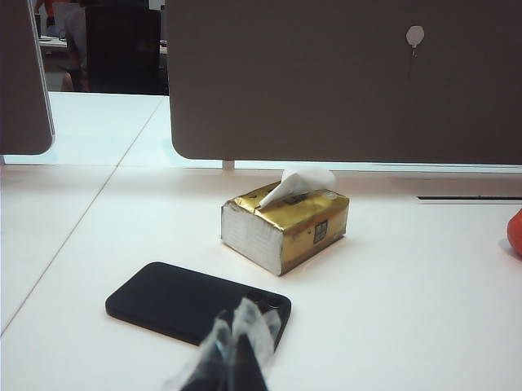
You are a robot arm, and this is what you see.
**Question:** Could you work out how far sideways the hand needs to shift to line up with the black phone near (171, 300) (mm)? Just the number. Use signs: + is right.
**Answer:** -82

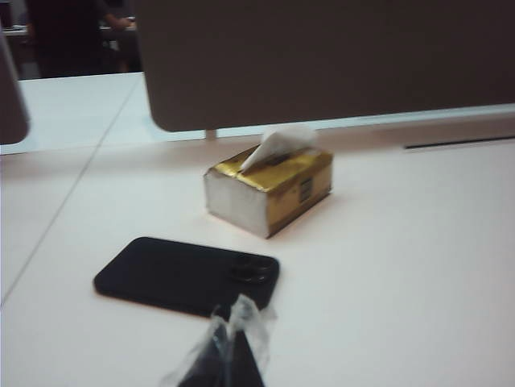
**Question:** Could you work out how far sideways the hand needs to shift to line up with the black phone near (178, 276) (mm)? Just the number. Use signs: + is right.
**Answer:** -72

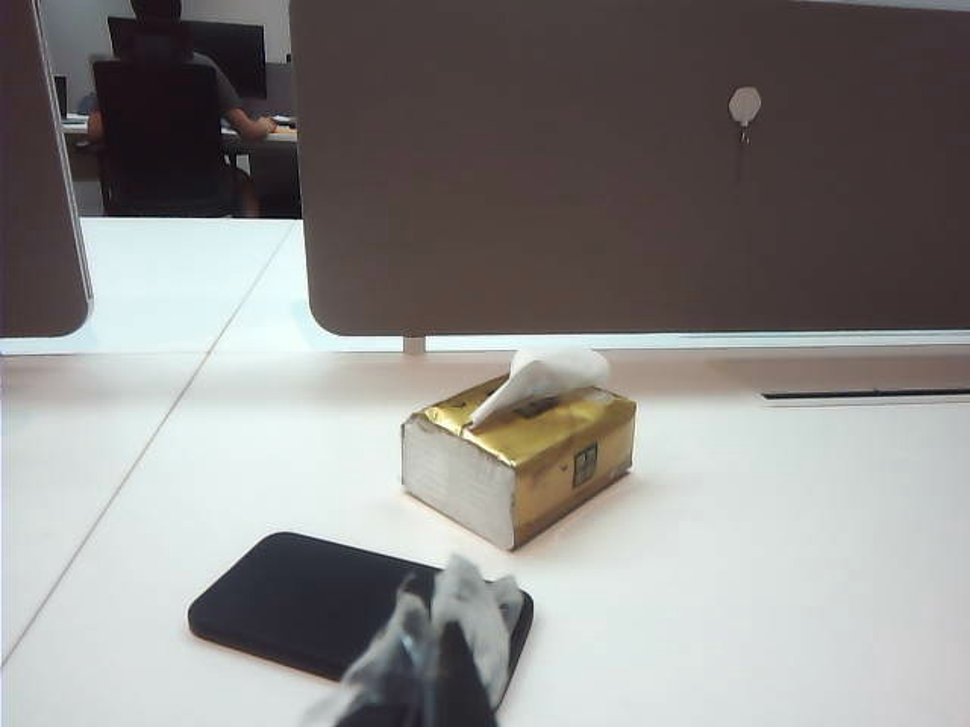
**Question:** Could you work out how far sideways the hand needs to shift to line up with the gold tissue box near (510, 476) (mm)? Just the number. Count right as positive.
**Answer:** 14

